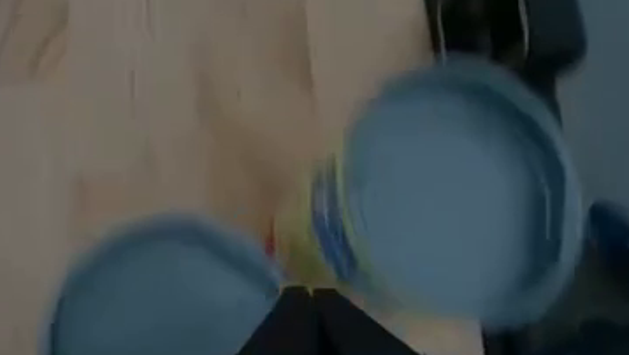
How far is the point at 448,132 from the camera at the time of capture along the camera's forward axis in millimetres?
156

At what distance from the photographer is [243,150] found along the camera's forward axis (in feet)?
0.745

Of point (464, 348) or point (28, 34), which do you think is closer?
point (28, 34)

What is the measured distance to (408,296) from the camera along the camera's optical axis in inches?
5.61

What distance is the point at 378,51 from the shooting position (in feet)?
0.865

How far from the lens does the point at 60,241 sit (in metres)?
0.193

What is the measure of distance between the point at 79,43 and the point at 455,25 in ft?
0.478

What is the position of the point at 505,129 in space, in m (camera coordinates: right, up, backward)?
(0.051, 0.013, -0.159)

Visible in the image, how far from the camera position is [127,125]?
8.41 inches

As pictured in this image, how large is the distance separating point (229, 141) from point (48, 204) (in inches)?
2.83

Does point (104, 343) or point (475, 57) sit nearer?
point (104, 343)

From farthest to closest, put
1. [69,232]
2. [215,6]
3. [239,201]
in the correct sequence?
[215,6], [239,201], [69,232]

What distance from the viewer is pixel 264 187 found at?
225 mm

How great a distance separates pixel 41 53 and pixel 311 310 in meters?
0.170

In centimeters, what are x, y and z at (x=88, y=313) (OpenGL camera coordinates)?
(-5.6, -3.4, -13.5)

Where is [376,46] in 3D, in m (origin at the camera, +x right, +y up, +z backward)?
(0.027, 0.058, -0.264)

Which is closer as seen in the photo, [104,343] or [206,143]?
[104,343]

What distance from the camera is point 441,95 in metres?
0.157

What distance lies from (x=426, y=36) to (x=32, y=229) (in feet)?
0.626

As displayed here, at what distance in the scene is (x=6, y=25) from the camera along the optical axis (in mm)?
209

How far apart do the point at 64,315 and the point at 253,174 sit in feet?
0.345

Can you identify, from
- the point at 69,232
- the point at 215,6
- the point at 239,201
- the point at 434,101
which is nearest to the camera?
the point at 434,101

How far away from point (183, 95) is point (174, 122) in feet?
0.039
